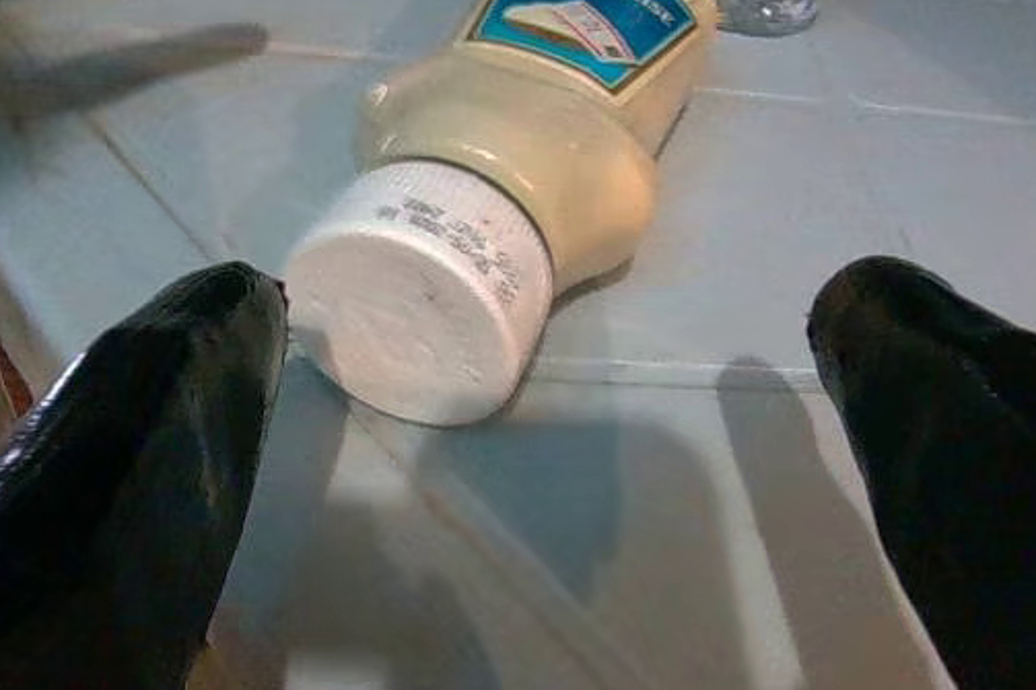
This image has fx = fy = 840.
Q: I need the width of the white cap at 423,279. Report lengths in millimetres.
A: 36 mm
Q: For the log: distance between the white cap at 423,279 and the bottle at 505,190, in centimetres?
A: 2.1 cm
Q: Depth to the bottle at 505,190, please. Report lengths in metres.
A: 0.127 m
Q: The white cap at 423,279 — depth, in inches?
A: 4.5 in
